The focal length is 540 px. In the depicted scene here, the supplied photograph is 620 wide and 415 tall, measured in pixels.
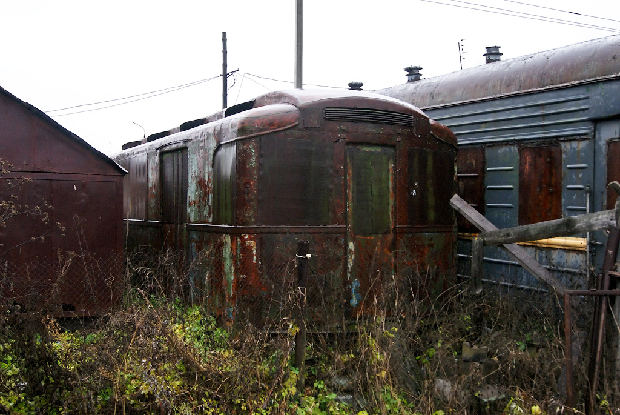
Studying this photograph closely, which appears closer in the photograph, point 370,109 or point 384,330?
point 384,330

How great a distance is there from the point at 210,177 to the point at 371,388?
3.18 meters

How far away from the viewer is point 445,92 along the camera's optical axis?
844 centimetres

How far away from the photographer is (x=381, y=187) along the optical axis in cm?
663

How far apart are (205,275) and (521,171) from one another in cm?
430

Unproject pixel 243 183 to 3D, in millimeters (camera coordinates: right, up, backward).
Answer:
(-717, 255, -5887)

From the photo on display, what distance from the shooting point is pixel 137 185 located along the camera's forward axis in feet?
31.1

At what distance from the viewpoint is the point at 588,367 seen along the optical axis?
4645 millimetres

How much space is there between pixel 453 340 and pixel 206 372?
251cm

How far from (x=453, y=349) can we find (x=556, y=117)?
10.5ft

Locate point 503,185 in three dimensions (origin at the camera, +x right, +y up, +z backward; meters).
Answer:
(2.65, 0.30, -7.46)

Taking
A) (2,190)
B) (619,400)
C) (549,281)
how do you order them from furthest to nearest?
(2,190) > (549,281) > (619,400)

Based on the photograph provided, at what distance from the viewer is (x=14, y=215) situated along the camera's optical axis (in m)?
5.73

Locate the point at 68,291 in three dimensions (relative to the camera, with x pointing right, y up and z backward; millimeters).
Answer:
(-2965, -1032, -6672)

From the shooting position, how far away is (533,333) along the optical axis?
5.88 meters

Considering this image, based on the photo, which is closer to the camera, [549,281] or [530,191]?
[549,281]

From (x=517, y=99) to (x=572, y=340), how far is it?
3.52m

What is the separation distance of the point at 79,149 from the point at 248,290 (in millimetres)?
2905

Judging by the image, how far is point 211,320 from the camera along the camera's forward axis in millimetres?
5965

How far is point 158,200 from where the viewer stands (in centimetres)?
843

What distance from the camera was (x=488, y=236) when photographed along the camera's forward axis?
18.0 ft

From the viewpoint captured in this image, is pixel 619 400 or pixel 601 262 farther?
pixel 601 262

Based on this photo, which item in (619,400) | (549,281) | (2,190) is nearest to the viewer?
(619,400)
